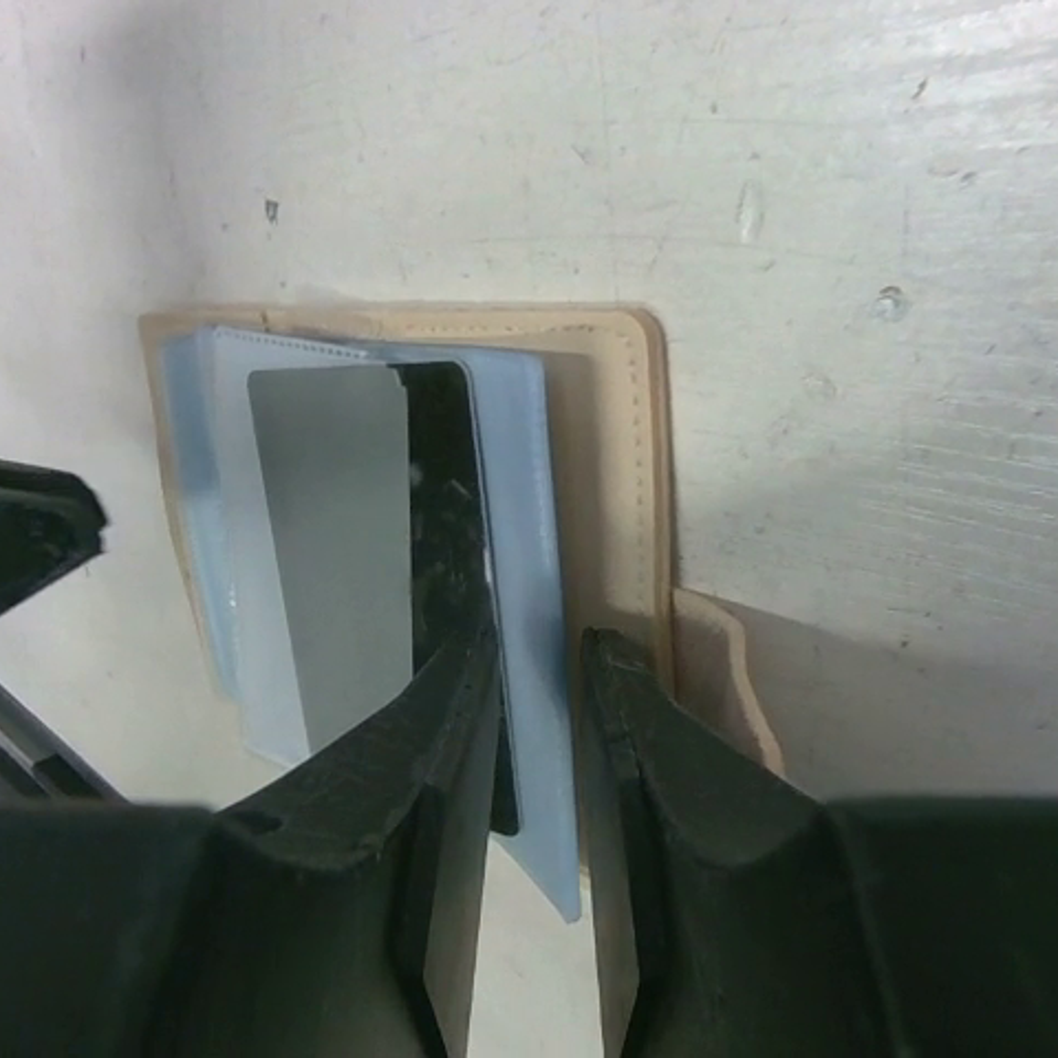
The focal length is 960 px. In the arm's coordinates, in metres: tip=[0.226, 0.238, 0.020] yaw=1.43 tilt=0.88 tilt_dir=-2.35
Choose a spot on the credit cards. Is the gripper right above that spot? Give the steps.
Credit cards: pixel (333, 530)
Going straight down, the gripper lands at: (560, 631)
Error right in the image ~ -0.063 m
Error up in the image ~ -0.001 m
Image right, in the arm's axes = (cos(yaw), sin(yaw)) = (cos(1.43), sin(1.43)) = (0.140, 0.990)
Image up, in the arm's axes = (-sin(yaw), cos(yaw)) = (-0.990, 0.140)
Move = error right * image right + error up * image up = -0.063 * (0.140, 0.990) + (-0.001) * (-0.990, 0.140) = (-0.008, -0.063) m
Goal = tip + move = (0.226, 0.238) + (-0.008, -0.063) = (0.218, 0.175) m
Distance to move = sqrt((-0.008)**2 + (-0.063)**2) = 0.064 m
Lined up (within 0.02 m)? 0.064 >= 0.02, so no
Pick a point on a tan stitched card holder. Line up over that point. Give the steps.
Tan stitched card holder: pixel (624, 441)
Going straight down, the gripper lands at: (560, 631)
Error right in the image ~ 0.007 m
Error up in the image ~ 0.031 m
Image right, in the arm's axes = (cos(yaw), sin(yaw)) = (cos(1.43), sin(1.43)) = (0.140, 0.990)
Image up, in the arm's axes = (-sin(yaw), cos(yaw)) = (-0.990, 0.140)
Move = error right * image right + error up * image up = 0.007 * (0.140, 0.990) + 0.031 * (-0.990, 0.140) = (-0.030, 0.011) m
Goal = tip + move = (0.226, 0.238) + (-0.030, 0.011) = (0.196, 0.249) m
Distance to move = sqrt((-0.030)**2 + 0.011**2) = 0.032 m
Lined up before the move (within 0.02 m)? 0.032 >= 0.02, so no
